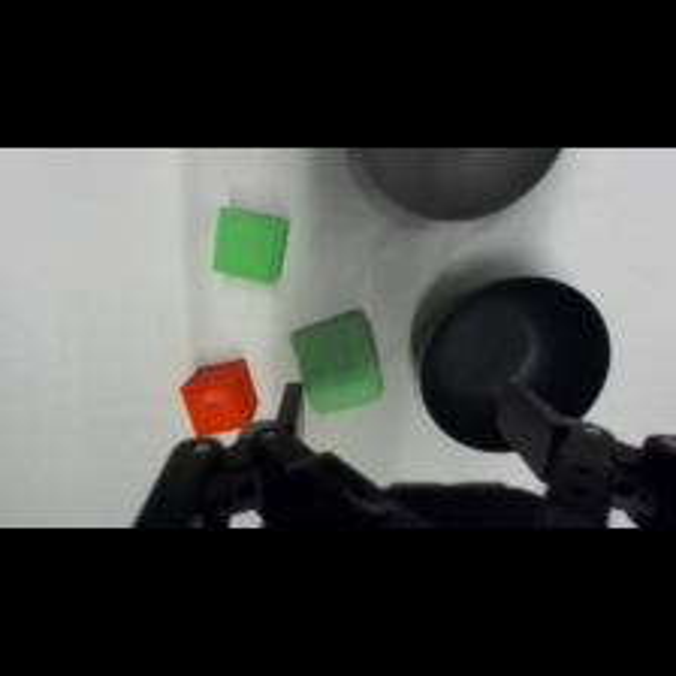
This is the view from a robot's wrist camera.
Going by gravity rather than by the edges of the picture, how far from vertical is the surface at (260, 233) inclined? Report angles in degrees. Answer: 85
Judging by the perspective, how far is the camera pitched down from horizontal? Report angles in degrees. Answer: 74
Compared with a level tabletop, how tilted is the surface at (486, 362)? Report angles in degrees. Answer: 1
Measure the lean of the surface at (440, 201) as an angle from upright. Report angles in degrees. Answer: 46
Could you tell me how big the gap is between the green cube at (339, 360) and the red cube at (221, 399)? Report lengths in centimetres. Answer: 5.4
